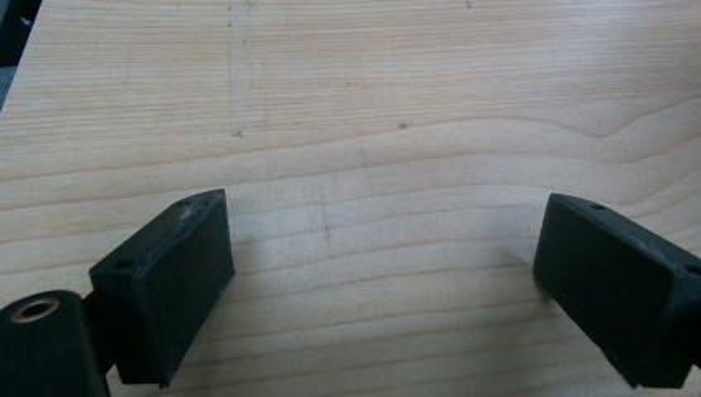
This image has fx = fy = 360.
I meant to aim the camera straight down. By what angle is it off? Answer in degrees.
25 degrees
